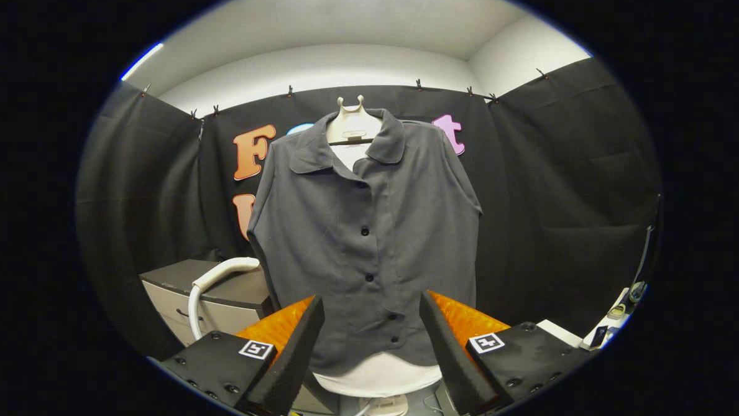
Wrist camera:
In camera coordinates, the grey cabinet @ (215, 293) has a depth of 13.4 inches.
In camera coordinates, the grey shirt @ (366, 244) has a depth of 14.5 inches.
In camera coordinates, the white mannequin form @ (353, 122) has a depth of 16.8 inches.
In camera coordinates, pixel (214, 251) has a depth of 40.3 inches.
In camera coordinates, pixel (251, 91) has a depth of 41.2 inches.
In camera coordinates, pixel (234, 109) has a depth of 40.3 inches.
